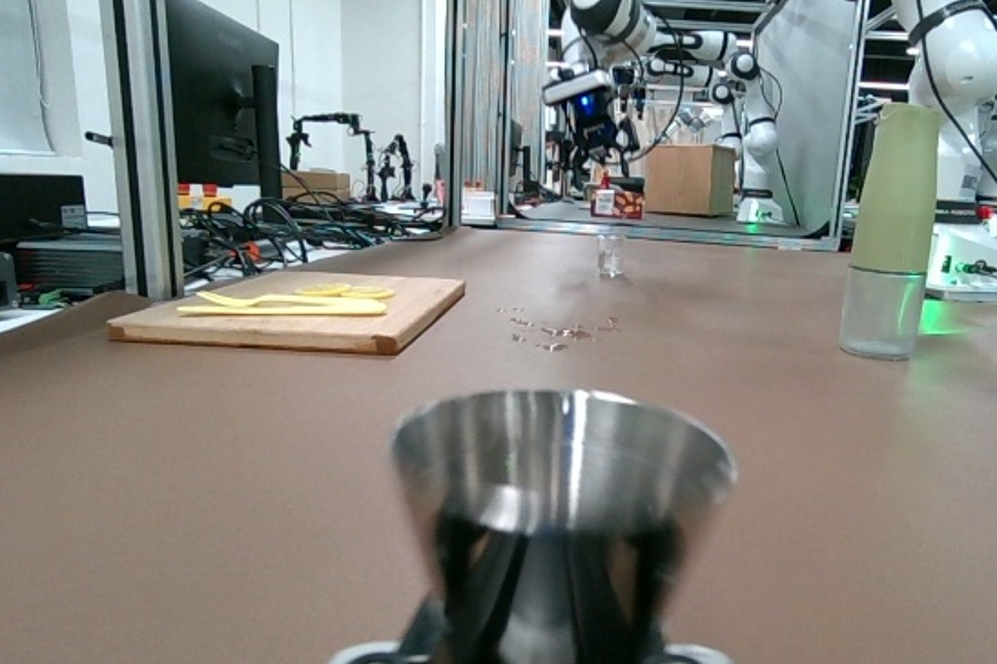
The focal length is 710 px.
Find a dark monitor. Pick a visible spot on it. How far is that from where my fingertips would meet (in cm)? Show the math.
Where the fingertips would meet: at (543, 612), depth ≈ 16.4 cm
Dark monitor: at (217, 83), depth ≈ 130.5 cm
Forward = object depth − fingertip depth = 130.5 − 16.4 = 114.1 cm
Right of the fingertips ≈ -68.1 cm
Down from the fingertips ≈ -55.1 cm
Distance = √(forward² + right² + down²) = √(114.1² + (-68.1)² + (-55.1)²) = 143.8 cm
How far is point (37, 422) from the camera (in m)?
0.402
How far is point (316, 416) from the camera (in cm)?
43.7
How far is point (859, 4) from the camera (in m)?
2.267
